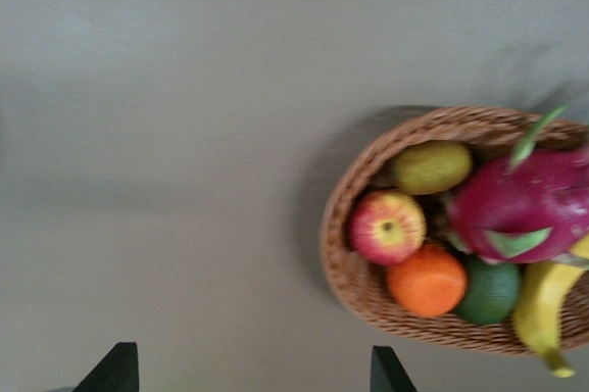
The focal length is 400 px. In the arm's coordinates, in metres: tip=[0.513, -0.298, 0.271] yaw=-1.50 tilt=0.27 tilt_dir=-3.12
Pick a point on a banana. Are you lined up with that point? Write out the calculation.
Banana: at (542, 302)
Spot straight below the gripper: (272, 187)
Error right in the image: about 0.268 m
Error up in the image: about -0.106 m
Image right, in the arm's axes = (cos(yaw), sin(yaw)) = (cos(-1.50), sin(-1.50)) = (0.071, -0.997)
Image up, in the arm's axes = (-sin(yaw), cos(yaw)) = (0.997, 0.071)
Move = error right * image right + error up * image up = 0.268 * (0.071, -0.997) + (-0.106) * (0.997, 0.071) = (-0.087, -0.275) m
Goal = tip + move = (0.513, -0.298) + (-0.087, -0.275) = (0.426, -0.573) m
Distance to move = sqrt((-0.087)^2 + (-0.275)^2) = 0.288 m
Lined up (within 0.02 m)? 0.288 >= 0.02, so no
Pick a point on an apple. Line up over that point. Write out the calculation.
Apple: at (387, 227)
Spot straight below the gripper: (272, 187)
Error right in the image: about 0.107 m
Error up in the image: about -0.021 m
Image right, in the arm's axes = (cos(yaw), sin(yaw)) = (cos(-1.50), sin(-1.50)) = (0.071, -0.997)
Image up, in the arm's axes = (-sin(yaw), cos(yaw)) = (0.997, 0.071)
Move = error right * image right + error up * image up = 0.107 * (0.071, -0.997) + (-0.021) * (0.997, 0.071) = (-0.013, -0.108) m
Goal = tip + move = (0.513, -0.298) + (-0.013, -0.108) = (0.500, -0.406) m
Distance to move = sqrt((-0.013)^2 + (-0.108)^2) = 0.109 m
Lined up already (within 0.02 m)? 0.109 >= 0.02, so no
